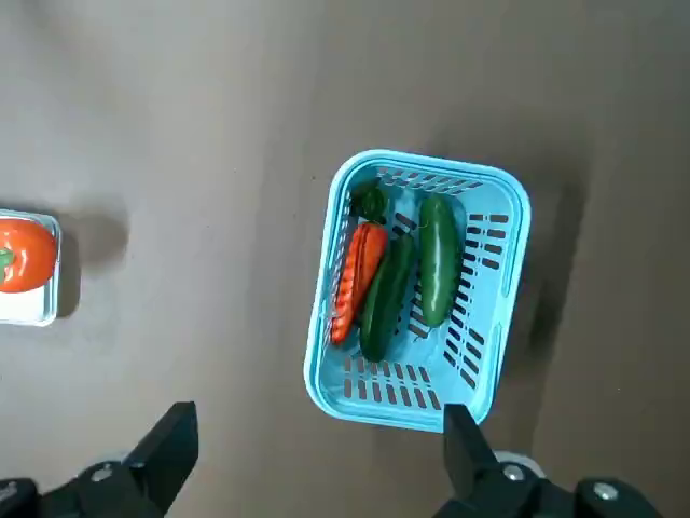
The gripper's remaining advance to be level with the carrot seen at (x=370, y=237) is 36.8cm.
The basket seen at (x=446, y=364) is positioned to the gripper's right.
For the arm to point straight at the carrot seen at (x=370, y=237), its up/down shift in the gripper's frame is 4.1cm up.
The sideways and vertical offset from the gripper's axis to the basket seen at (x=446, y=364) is 13.7cm right and 12.3cm down.
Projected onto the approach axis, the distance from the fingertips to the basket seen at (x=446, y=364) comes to 37.3cm.
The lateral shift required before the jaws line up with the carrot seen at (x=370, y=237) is 3.7cm right.
